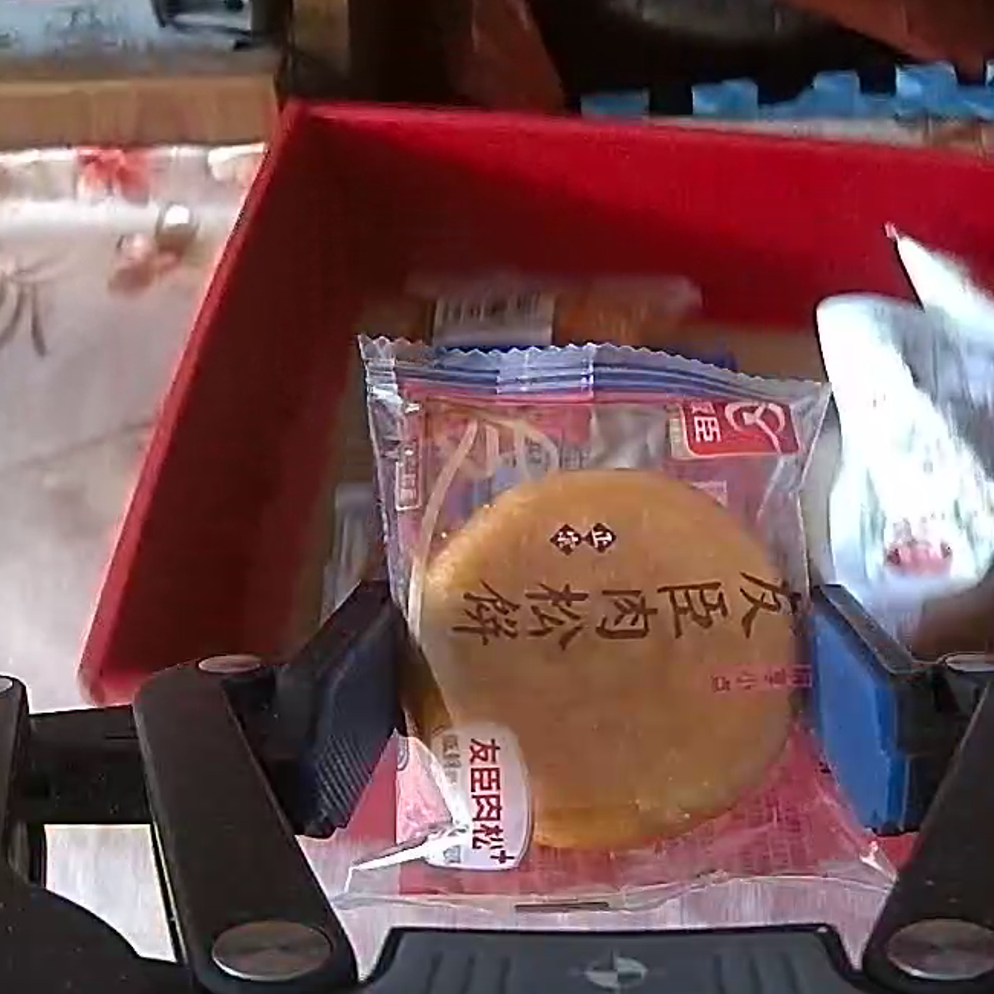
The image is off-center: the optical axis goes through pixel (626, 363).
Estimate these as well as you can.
position of the round golden pastry wrt camera, x right, y up, z forward, units cm? -> [-0.1, -3.3, 13.6]
